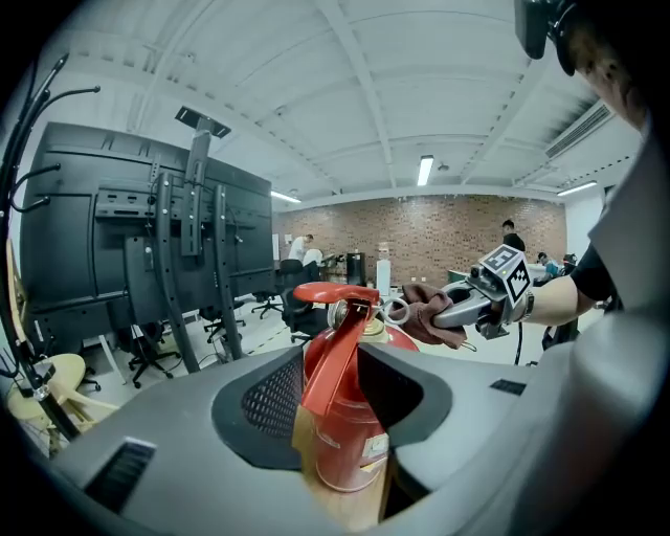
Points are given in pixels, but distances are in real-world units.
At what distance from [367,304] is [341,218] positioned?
14.177ft

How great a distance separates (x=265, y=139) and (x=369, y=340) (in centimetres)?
264.2

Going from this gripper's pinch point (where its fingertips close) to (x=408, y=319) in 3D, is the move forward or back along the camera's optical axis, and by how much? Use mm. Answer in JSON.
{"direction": "forward", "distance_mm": 126}

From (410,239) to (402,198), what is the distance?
3.471 ft

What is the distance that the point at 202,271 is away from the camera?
542mm

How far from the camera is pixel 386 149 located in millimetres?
2098

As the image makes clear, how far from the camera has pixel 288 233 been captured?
4967 millimetres

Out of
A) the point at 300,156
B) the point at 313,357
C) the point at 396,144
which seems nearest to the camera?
the point at 313,357

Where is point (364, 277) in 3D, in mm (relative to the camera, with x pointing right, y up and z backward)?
(899, -416, -4037)

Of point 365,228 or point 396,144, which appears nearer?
point 396,144

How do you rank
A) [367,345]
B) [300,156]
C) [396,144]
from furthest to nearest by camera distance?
[300,156]
[396,144]
[367,345]

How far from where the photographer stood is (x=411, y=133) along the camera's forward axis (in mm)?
1830

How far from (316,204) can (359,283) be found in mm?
2547

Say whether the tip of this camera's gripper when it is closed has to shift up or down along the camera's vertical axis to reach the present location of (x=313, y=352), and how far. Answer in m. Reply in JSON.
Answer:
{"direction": "down", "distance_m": 0.041}

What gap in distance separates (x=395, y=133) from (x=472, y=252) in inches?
125.46

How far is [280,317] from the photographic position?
8.513 feet

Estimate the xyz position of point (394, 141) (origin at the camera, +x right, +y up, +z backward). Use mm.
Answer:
(1014, 1912, -2050)

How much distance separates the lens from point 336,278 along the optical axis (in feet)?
13.604

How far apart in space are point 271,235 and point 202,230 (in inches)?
18.79

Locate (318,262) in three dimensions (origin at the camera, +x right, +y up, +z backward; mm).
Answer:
(-282, -5, -3843)

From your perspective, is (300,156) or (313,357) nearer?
(313,357)

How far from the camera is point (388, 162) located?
2.503 m

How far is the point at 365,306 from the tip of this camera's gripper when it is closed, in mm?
38

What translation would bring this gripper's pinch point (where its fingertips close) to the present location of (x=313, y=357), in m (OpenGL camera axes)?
(-0.025, -0.044, -0.036)

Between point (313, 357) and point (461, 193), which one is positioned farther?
point (461, 193)

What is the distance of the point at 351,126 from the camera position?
1.814 meters

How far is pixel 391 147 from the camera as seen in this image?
2232 mm
